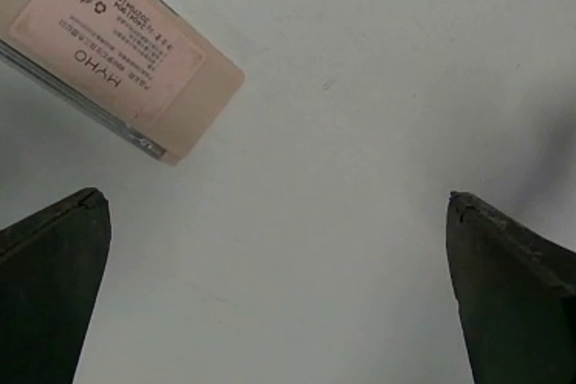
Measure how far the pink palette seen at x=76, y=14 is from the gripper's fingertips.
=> 0.095m
